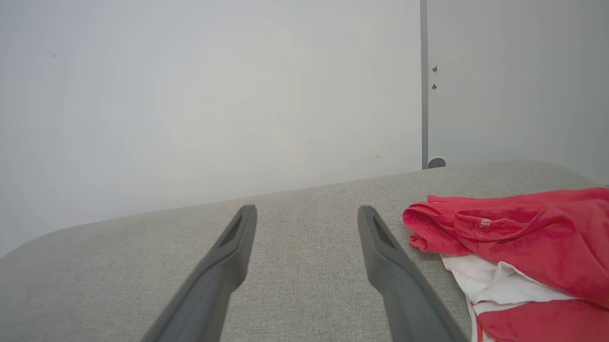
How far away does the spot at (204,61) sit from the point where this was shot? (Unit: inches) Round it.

22 in.

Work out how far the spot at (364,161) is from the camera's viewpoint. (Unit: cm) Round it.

62 cm.

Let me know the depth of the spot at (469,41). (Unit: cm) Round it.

54 cm.

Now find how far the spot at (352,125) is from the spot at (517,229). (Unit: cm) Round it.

42 cm.

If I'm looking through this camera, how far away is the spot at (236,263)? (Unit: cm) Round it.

8 cm.

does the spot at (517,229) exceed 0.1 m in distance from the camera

Yes.

